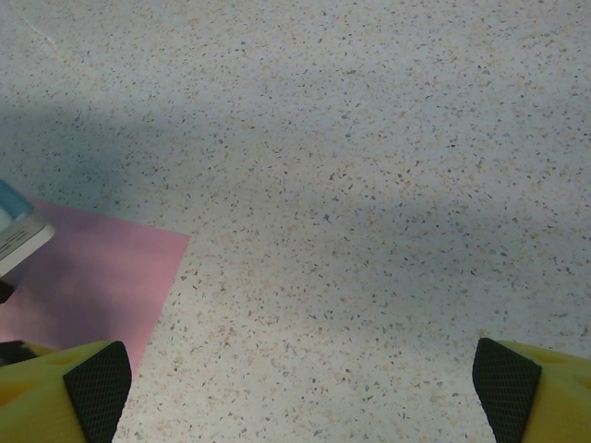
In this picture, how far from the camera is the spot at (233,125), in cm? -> 29.8 centimetres
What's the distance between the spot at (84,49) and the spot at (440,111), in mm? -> 359 millimetres
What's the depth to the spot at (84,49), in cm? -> 37.3 centimetres
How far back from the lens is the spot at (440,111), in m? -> 0.266 metres
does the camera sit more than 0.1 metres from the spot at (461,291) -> yes
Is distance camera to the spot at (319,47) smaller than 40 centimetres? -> yes
